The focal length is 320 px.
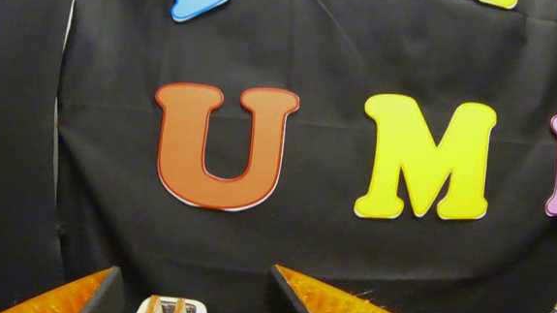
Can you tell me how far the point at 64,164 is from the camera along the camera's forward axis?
653mm

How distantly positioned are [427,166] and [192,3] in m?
0.72

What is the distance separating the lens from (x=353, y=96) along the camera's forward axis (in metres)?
0.68

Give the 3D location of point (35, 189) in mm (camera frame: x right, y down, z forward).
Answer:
(-582, 104, 578)

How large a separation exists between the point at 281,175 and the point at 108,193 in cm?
41.4

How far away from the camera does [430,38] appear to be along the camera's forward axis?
63.7 cm

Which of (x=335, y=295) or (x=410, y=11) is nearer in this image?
(x=335, y=295)

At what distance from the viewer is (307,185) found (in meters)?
0.68

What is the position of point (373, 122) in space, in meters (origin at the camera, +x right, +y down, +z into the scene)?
(0.220, -0.083, 0.679)

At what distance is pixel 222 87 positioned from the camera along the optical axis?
681 millimetres

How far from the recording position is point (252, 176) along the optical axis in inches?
26.81

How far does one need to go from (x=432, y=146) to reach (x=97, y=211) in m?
0.83

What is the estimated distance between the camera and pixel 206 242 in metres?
0.68

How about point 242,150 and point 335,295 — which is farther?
point 242,150

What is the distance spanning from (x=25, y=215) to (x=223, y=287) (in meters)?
0.53

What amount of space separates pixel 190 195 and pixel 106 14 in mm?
596

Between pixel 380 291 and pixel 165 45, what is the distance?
86.7 cm

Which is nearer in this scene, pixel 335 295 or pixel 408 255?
pixel 335 295

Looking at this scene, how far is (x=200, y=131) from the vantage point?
676 millimetres

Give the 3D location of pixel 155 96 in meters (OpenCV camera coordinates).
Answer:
(-0.287, -0.162, 0.674)

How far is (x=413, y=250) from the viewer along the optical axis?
662 millimetres
